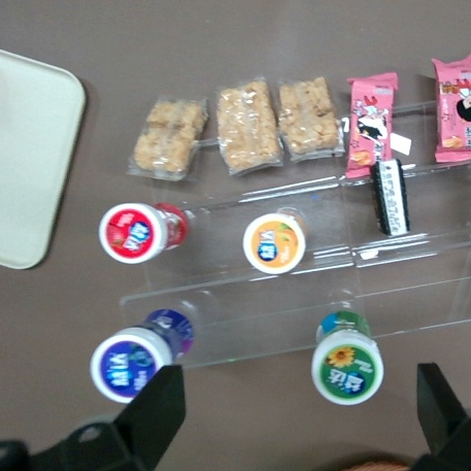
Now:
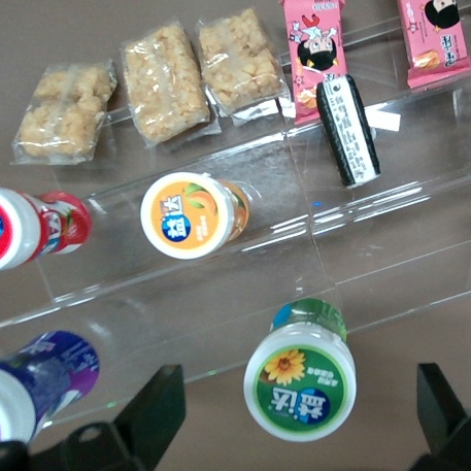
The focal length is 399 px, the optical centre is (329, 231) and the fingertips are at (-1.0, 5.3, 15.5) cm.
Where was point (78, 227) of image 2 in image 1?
[181, 233]
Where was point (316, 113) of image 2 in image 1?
[365, 172]
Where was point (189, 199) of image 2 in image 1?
[279, 234]
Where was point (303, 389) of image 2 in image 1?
[350, 372]
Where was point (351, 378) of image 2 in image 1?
[380, 369]
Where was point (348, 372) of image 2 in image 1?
[379, 365]
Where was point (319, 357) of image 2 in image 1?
[363, 354]
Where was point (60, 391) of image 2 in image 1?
[176, 351]
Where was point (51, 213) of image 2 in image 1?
[171, 224]
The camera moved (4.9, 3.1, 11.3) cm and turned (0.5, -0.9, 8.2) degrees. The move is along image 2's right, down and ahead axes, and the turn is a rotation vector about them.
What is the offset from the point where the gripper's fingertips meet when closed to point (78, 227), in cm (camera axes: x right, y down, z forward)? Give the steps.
In image 1: (181, 233)
Lens distortion: small
With the camera's turn undone = (181, 233) rotated by (-0.5, 0.9, -8.2) degrees = (190, 257)
Disparity in x = 190 - 78 = 112 px
Pixels from centre = 190 - 329 = -139 px
Depth = (focal length * move right - pixels from centre * move ahead) / disparity = (399 * 4.9 - (-139) * 11.3) / 112 = (1955.1 - (-1570.7)) / 112 = 3525.8 / 112 = 31.5 cm
Right of the camera: about -20.0 cm
Down from the camera: about -0.3 cm
From the fingertips = (right, down, depth) - fingertips = (-20.0, -0.3, 31.5) - (-1.0, 5.3, 15.5) = (-19.0, -5.6, 16.0) cm
Between the fingers? no
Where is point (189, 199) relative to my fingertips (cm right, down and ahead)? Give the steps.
In image 1: (279, 234)
Lens distortion: small
With the camera's turn undone = (279, 234) rotated by (-0.5, 0.9, -8.2) degrees = (287, 244)
Disparity in x = 287 - 189 = 98 px
Pixels from centre = 287 - 329 = -42 px
Depth = (focal length * move right - pixels from centre * move ahead) / disparity = (399 * 4.9 - (-42) * 11.3) / 98 = (1955.1 - (-474.6)) / 98 = 2429.7 / 98 = 24.8 cm
Right of the camera = (x - centre x) * depth / focal length = (189 - 329) * 24.8 / 399 = -8.7 cm
Down from the camera = (y - centre y) * depth / focal length = (199 - 231) * 24.8 / 399 = -2.0 cm
From the fingertips = (right, down, depth) - fingertips = (-8.7, -2.0, 24.8) - (-1.0, 5.3, 15.5) = (-7.7, -7.3, 9.3) cm
Between the fingers? no
